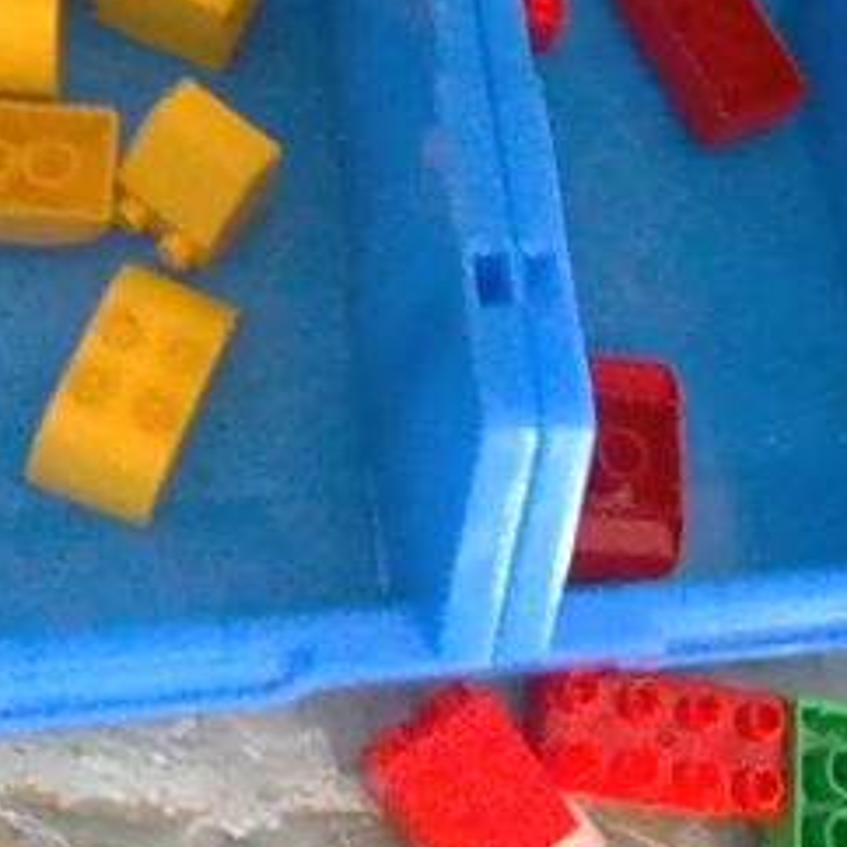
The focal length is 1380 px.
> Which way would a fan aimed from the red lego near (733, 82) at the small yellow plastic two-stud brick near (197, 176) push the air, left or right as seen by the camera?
left
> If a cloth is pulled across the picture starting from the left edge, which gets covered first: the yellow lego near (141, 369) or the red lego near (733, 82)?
the yellow lego
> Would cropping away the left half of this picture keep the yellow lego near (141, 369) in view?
no
